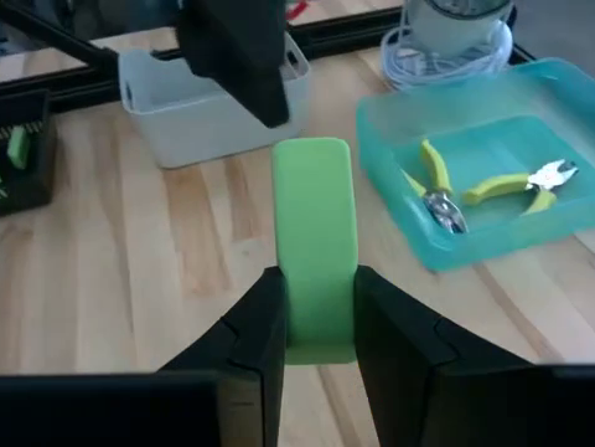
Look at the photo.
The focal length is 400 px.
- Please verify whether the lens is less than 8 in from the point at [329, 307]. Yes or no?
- yes
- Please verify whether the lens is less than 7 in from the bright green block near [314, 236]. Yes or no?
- yes
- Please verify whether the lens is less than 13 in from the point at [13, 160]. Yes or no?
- no
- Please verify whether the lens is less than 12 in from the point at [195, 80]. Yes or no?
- no
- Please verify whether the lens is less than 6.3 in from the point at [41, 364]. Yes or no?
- no
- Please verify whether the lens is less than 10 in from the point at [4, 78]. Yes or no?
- no
